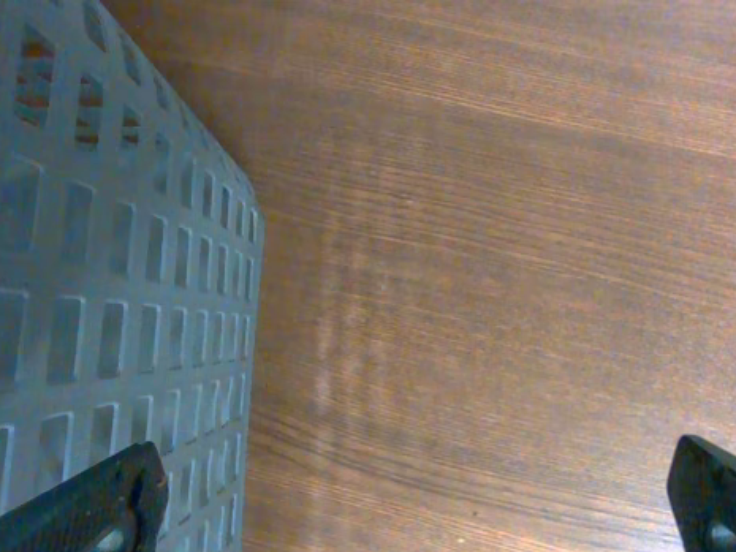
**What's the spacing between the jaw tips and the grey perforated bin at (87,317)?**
roughly 0.131 m

